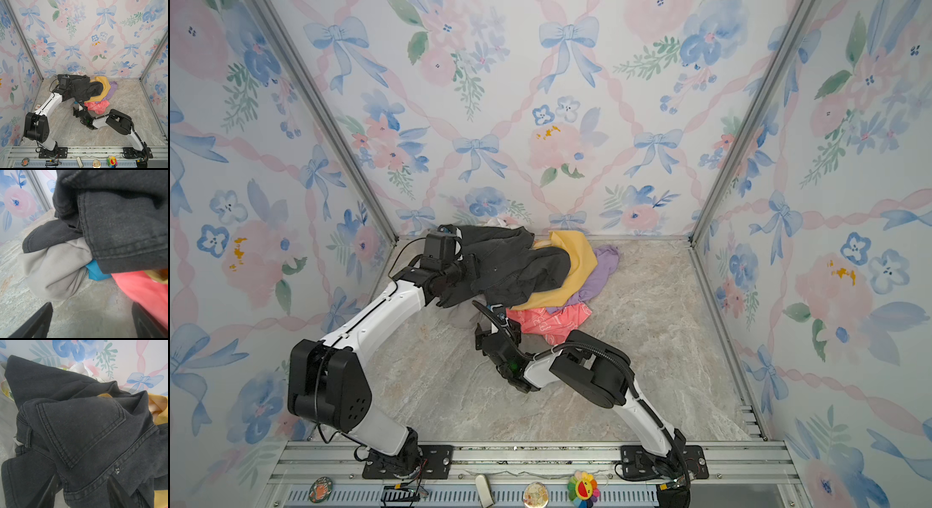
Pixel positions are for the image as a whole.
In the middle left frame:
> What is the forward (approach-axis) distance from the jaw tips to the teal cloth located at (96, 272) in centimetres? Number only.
6.1
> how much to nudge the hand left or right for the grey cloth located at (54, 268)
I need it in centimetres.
left by 5.4
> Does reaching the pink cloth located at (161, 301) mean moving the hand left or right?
right
